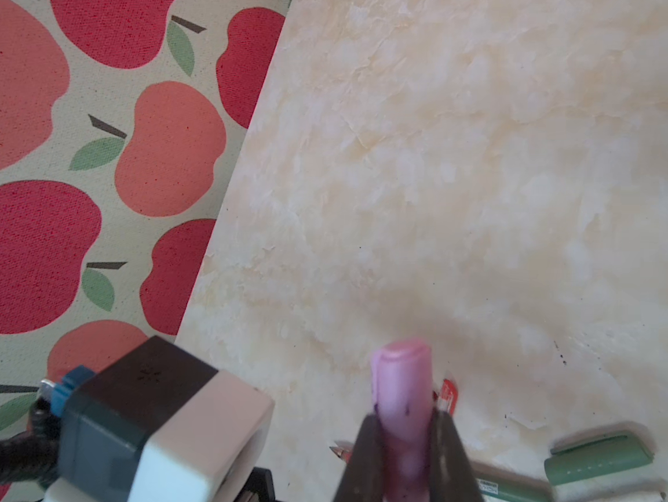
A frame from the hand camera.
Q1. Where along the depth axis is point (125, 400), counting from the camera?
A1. Point (125, 400) sits 12.0 cm from the camera.

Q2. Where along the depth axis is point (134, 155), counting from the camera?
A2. Point (134, 155) sits 59.6 cm from the camera.

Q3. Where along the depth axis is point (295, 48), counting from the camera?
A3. Point (295, 48) sits 54.7 cm from the camera.

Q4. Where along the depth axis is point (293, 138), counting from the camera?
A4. Point (293, 138) sits 51.1 cm from the camera.

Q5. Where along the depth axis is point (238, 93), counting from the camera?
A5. Point (238, 93) sits 65.0 cm from the camera.

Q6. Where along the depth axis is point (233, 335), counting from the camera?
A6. Point (233, 335) sits 52.8 cm from the camera.

